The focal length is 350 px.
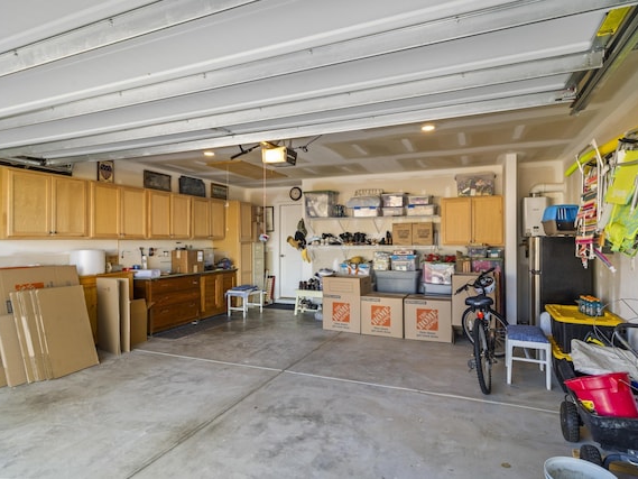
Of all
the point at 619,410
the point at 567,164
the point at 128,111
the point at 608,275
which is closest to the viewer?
the point at 619,410

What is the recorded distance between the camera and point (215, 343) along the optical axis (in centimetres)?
473

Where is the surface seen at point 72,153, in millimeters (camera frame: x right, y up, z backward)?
(-2612, 916, -3858)

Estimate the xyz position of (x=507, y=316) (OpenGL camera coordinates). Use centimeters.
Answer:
(273, -112, -505)

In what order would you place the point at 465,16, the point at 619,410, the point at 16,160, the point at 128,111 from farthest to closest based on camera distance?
1. the point at 16,160
2. the point at 128,111
3. the point at 619,410
4. the point at 465,16

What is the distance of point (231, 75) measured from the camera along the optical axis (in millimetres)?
1855

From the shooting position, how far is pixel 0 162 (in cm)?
406

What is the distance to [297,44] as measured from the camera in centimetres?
156

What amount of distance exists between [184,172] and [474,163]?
15.7ft

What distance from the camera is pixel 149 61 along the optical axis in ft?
5.94

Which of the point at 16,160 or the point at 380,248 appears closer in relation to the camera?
the point at 16,160

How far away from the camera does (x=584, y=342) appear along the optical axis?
2.51 meters

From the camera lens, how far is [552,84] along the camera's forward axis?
198 cm

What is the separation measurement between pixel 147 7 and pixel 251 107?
1.00 m

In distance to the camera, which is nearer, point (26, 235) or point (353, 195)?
point (26, 235)

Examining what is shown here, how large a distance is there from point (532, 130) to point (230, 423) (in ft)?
13.3

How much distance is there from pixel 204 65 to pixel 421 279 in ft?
15.3

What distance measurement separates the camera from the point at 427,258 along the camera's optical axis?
5.61 metres

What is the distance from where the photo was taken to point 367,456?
2.23 metres

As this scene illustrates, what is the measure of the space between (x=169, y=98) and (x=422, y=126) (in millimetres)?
2427

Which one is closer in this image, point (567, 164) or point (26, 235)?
point (26, 235)

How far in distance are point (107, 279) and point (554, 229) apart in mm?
5257

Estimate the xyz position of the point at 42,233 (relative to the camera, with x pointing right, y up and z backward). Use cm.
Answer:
(-318, 6, -419)
